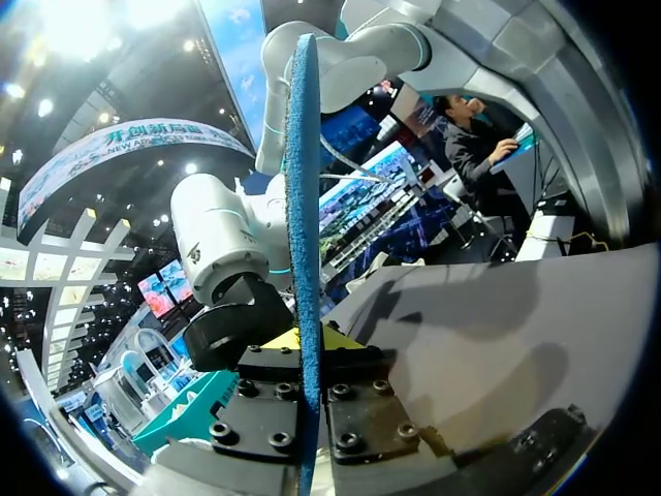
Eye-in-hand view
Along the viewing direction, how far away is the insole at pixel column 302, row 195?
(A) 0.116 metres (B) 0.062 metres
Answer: B
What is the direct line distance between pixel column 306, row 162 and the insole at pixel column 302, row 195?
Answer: 0.010 metres
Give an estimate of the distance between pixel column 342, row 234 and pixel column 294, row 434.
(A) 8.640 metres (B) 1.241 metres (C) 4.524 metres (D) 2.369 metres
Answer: D
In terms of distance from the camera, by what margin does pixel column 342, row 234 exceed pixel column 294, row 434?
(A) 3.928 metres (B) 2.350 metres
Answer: B
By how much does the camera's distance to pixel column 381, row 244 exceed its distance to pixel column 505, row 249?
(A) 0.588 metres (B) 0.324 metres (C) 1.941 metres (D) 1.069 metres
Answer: D
